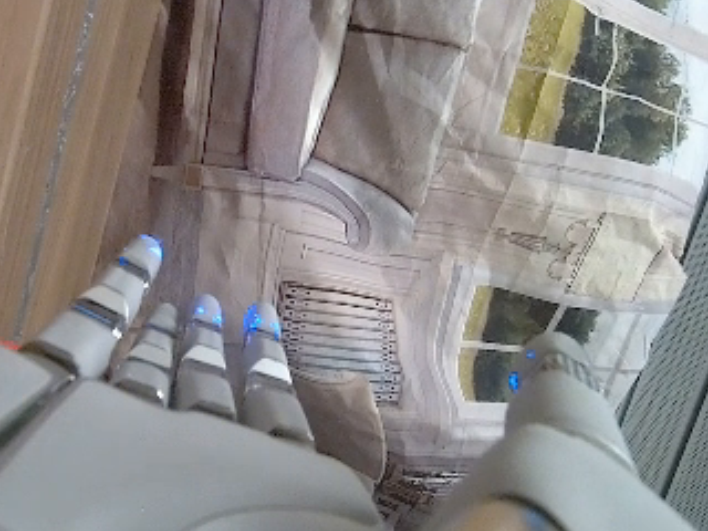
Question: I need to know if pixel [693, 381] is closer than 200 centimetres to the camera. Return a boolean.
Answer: True

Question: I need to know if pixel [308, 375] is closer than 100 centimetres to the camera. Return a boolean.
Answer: True

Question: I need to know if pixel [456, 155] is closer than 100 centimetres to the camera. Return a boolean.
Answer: True

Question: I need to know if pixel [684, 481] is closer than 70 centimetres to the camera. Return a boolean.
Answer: False

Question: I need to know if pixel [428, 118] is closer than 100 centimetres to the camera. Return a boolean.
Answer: True

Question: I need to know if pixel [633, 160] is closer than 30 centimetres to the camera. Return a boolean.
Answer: False

